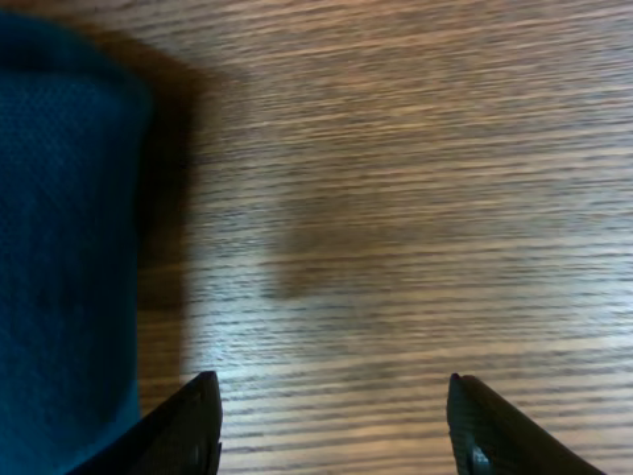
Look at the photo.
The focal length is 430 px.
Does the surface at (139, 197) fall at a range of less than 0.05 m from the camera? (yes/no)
no
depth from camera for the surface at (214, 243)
0.112 m
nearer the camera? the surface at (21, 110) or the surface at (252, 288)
the surface at (21, 110)
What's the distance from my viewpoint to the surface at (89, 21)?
0.098 m
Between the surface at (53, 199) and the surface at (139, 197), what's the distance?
0.025 m
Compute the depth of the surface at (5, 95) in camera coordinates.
0.081 m
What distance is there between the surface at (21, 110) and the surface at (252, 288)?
0.062 m
